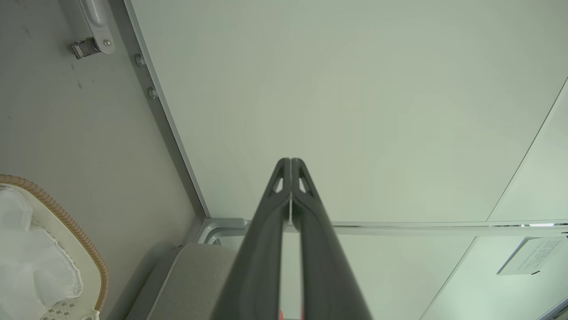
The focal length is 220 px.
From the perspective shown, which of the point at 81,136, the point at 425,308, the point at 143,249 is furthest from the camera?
the point at 425,308

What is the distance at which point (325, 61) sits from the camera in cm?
56.3

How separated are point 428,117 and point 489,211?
0.495 meters

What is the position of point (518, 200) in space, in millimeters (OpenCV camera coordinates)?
(828, 170, 713)

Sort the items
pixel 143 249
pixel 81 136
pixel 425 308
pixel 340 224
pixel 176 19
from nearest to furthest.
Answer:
pixel 81 136 < pixel 176 19 < pixel 143 249 < pixel 340 224 < pixel 425 308

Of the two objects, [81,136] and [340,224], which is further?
[340,224]

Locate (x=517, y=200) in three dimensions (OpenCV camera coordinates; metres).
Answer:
(0.823, 0.170, 0.712)

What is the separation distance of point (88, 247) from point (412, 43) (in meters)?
0.781

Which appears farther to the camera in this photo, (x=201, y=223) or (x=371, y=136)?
(x=201, y=223)

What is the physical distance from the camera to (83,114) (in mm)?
479

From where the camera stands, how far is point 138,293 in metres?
0.623

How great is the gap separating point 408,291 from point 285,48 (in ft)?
4.199

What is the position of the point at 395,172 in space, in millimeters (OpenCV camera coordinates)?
(379, 66, 722)

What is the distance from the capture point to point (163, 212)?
2.455ft

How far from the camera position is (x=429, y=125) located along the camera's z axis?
0.614 meters

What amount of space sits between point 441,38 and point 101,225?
3.087 feet

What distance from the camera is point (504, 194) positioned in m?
0.709

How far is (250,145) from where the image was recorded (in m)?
0.719

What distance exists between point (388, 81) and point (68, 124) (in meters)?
0.768

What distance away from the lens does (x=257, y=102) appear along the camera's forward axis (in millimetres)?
639

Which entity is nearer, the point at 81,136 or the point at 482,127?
the point at 81,136

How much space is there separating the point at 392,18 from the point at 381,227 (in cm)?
74.5

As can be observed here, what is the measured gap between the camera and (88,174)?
0.488 meters
